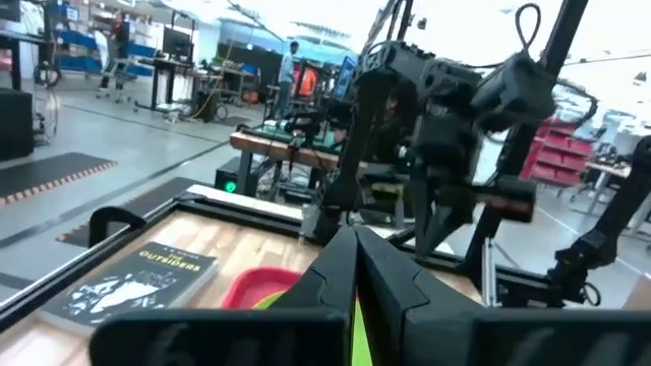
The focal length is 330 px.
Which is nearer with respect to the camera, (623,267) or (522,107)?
(522,107)

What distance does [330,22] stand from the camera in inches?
205.65

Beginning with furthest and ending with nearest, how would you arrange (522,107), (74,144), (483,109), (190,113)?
1. (190,113)
2. (74,144)
3. (483,109)
4. (522,107)

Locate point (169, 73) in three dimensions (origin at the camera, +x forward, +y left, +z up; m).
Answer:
(5.471, 2.646, 1.879)

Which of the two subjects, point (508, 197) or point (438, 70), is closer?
point (508, 197)

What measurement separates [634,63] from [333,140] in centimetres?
486.5

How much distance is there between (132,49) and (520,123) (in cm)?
655.1

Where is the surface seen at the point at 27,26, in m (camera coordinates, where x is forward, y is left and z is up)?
(3.396, 3.111, 1.653)

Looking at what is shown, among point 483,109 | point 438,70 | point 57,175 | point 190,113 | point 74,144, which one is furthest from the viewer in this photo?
point 190,113

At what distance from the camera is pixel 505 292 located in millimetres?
802

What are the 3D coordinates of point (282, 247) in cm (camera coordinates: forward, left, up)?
(75.0, 10.3, -14.0)

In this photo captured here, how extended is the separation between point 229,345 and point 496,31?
5.996 meters

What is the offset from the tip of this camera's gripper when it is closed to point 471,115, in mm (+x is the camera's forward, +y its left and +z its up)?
(273, -157, 102)

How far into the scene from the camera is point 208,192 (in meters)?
0.925

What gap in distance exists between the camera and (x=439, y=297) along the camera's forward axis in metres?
0.062

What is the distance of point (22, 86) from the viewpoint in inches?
138.70

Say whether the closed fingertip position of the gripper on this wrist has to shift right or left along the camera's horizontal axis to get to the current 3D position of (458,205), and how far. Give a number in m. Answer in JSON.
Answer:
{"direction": "right", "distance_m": 0.127}

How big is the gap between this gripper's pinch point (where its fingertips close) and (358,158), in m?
0.614

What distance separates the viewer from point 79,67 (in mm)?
5097

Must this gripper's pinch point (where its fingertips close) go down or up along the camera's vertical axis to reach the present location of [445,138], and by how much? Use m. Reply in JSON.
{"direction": "up", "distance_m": 0.068}

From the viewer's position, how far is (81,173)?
295.9 centimetres

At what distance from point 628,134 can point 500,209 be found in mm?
6136

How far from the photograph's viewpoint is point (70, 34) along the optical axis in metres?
4.862

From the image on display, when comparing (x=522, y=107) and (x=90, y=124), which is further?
(x=90, y=124)

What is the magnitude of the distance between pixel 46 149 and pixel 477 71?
13.585ft

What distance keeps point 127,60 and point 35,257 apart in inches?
182.99

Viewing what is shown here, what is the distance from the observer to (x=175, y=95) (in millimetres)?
5718
